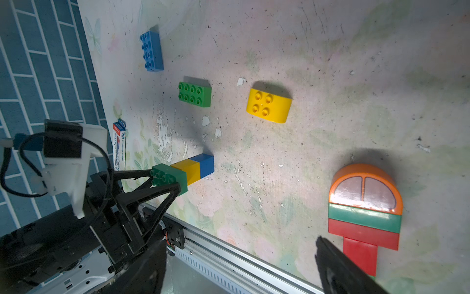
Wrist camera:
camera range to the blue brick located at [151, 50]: 13 inches
